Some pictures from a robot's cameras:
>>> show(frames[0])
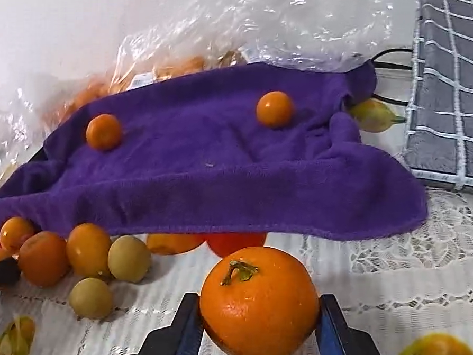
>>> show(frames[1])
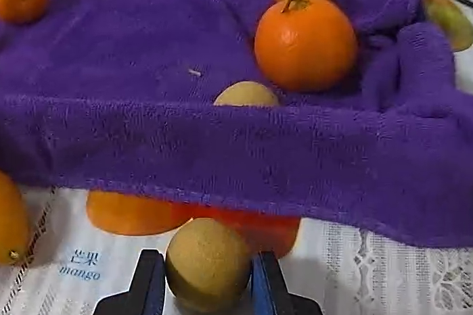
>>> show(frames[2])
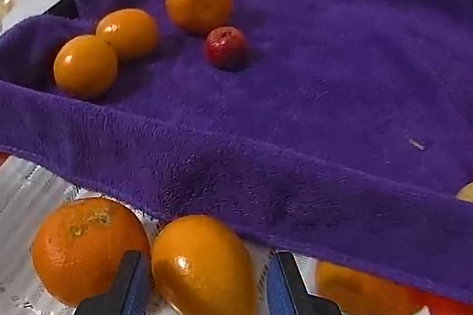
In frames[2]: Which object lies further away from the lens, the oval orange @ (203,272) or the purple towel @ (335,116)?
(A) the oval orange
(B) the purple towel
(B) the purple towel

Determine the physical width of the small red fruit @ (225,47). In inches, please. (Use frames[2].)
0.9 in

